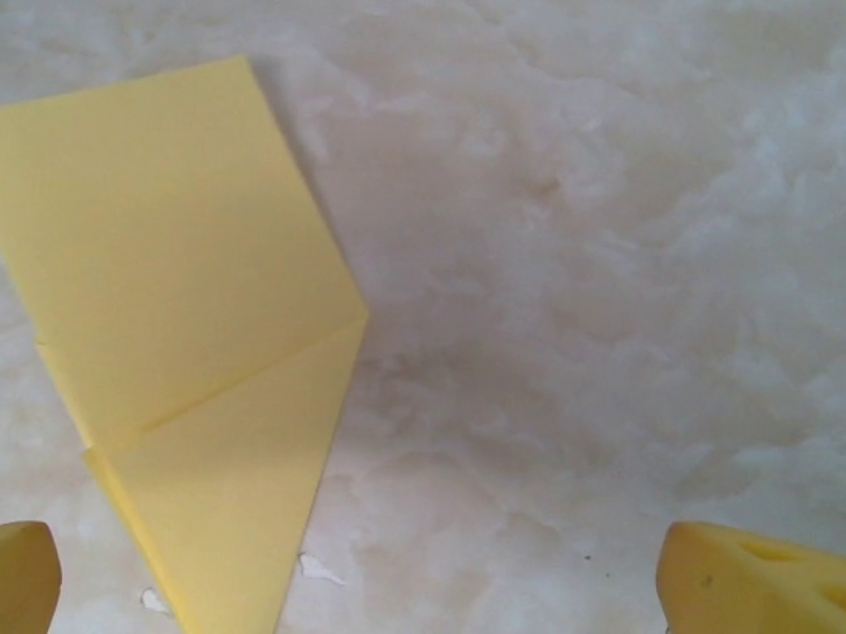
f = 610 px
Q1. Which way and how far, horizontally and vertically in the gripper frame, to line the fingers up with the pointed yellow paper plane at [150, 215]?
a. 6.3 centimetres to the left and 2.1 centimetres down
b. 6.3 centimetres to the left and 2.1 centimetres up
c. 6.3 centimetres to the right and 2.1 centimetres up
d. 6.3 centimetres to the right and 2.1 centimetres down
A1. b

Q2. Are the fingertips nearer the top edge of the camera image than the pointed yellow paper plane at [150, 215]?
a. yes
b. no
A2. b

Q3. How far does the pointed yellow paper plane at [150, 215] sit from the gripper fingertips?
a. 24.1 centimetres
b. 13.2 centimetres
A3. b

